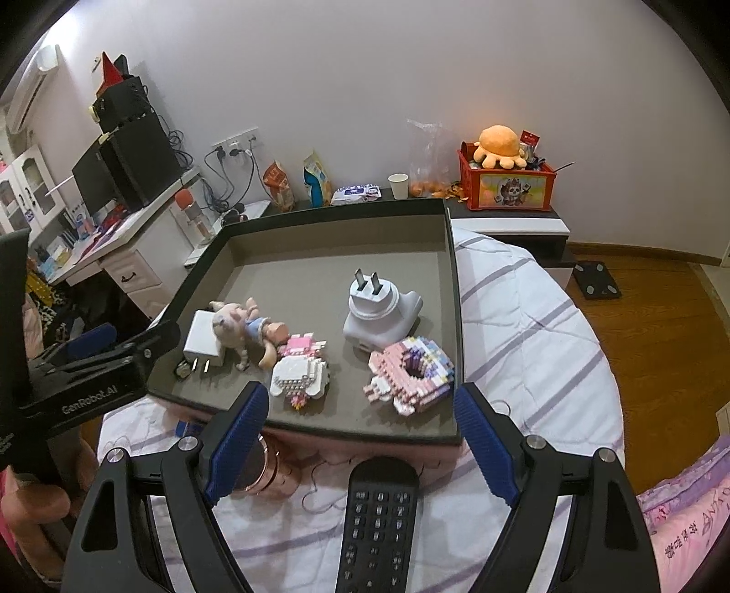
Question: How far is the surface at <277, 277> to the surface at <483, 402>, in centimetres?
Answer: 28.3

Question: Give the depth of the surface at <262, 197> relative to the camera. Use centimetres.
Answer: 118.0

Question: Estimate how far from the lens the surface at <352, 114> is. Use centimetres.
Answer: 86.8

Question: What's the z-distance of the surface at <483, 402> from the camera, in centimetres?
Answer: 9.2

Question: Camera-to-surface at <239, 146> range, in centimetres?
Answer: 97.6

Question: Distance between the surface at <263, 108> and the surface at <262, 197> please
Use centimetres.
Answer: 43.1

Question: The surface at <352, 114> from the surface at <239, 146>, distance, in centimetres?
Answer: 50.2

